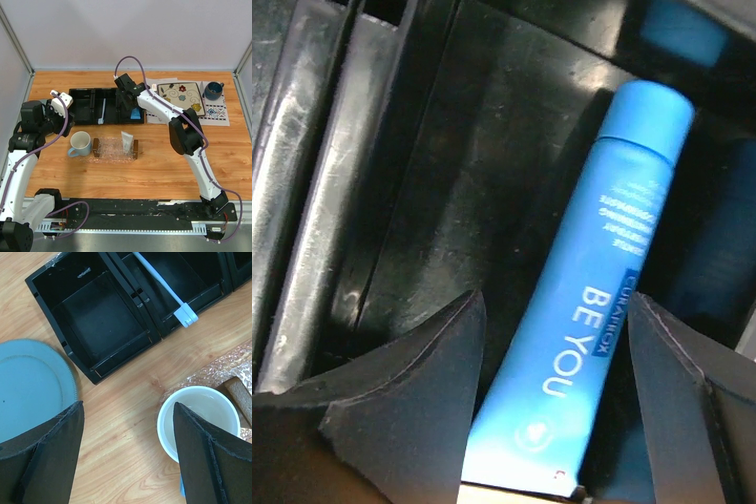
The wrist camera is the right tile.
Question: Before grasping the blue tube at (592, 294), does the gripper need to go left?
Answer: Nope.

